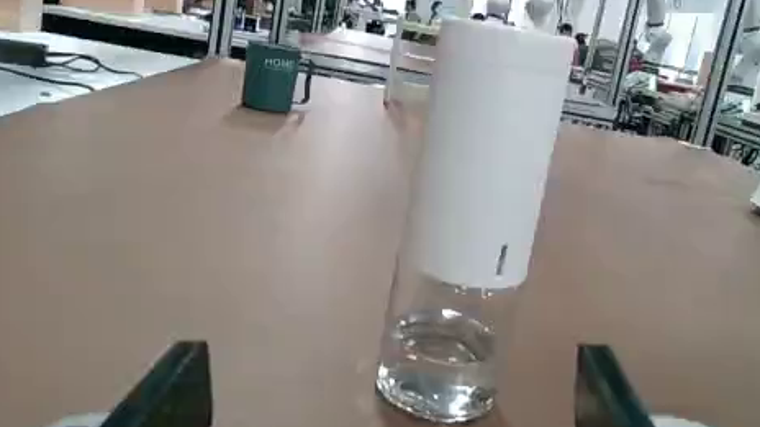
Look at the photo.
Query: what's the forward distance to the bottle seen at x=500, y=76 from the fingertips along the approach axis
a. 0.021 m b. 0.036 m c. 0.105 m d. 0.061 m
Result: c.
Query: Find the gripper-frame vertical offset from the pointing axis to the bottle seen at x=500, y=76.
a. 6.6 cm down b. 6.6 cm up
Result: b.
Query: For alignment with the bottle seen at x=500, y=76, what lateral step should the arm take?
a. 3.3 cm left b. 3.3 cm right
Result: b.
